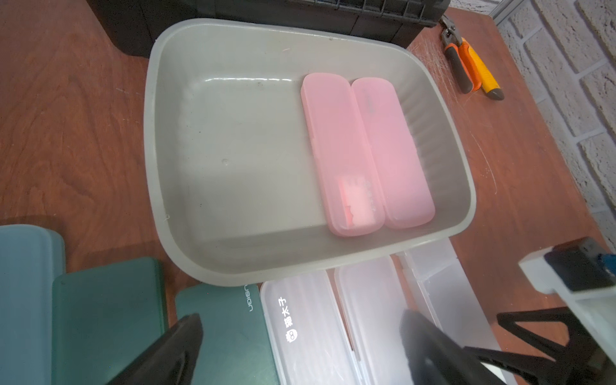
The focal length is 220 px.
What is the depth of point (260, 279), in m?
0.172
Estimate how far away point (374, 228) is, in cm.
25.9
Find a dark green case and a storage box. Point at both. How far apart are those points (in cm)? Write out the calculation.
Dark green case: pixel (236, 357), depth ≈ 18.2 cm
Storage box: pixel (242, 229), depth ≈ 23.4 cm
Offset across the image ≈ 9.5 cm
Depth offset = 23.4 − 18.2 = 5.2 cm
Total distance = √(offset across the image² + depth offset²) = √(9.5² + 5.2²) = 10.8 cm
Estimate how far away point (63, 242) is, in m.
0.192
